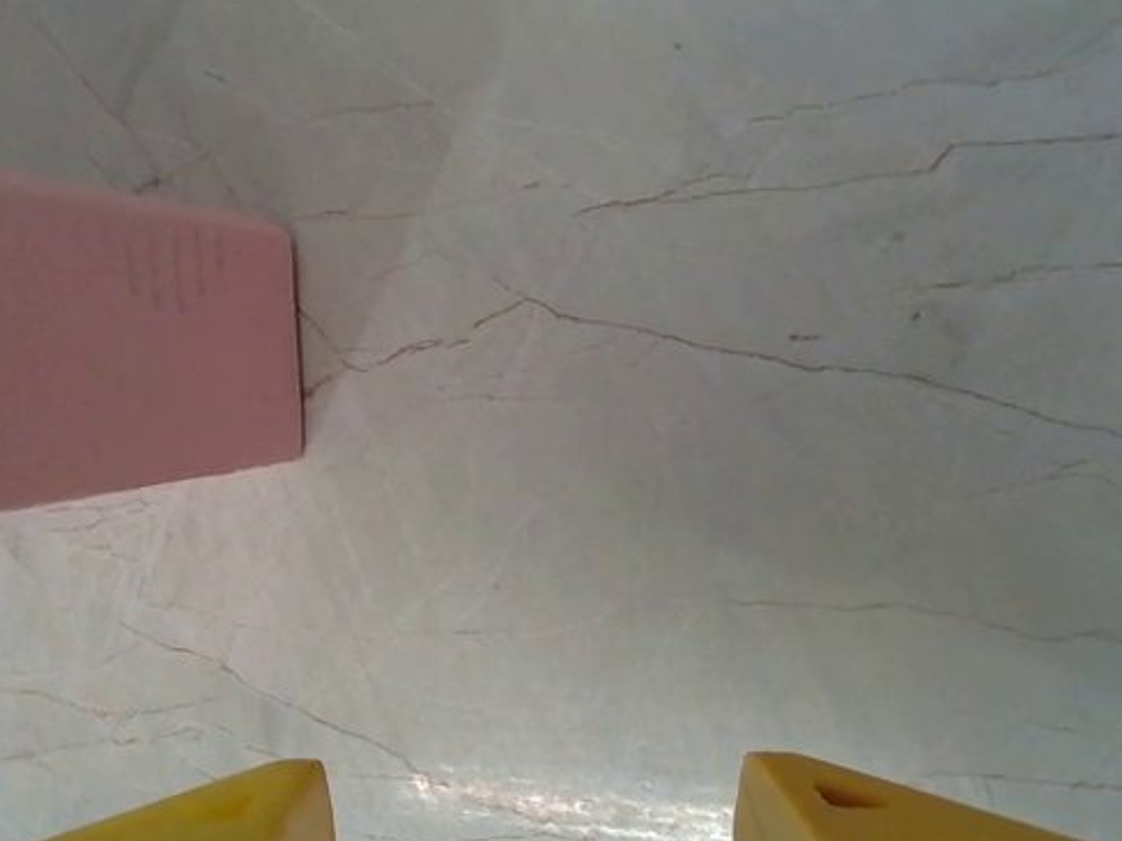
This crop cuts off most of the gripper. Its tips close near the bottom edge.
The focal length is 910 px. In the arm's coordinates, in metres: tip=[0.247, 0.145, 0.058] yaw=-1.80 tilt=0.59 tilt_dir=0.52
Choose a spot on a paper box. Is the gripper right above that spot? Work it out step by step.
Paper box: at (21, 338)
Where the gripper would land: (663, 686)
Offset right in the picture ≈ -0.064 m
Offset up in the picture ≈ 0.051 m
Picture right, in the arm's axes = (cos(yaw), sin(yaw)) = (cos(-1.80), sin(-1.80)) = (-0.227, -0.974)
Picture up, in the arm's axes = (-sin(yaw), cos(yaw)) = (0.974, -0.227)
Move = offset right × picture right + offset up × picture up = -0.064 × (-0.227, -0.974) + 0.051 × (0.974, -0.227) = (0.064, 0.051) m
Goal = tip + move = (0.247, 0.145) + (0.064, 0.051) = (0.311, 0.196) m
Length of the move = √(0.064² + 0.051²) = 0.082 m
Lined up (within 0.02 m)? 0.082 ≥ 0.02, so no
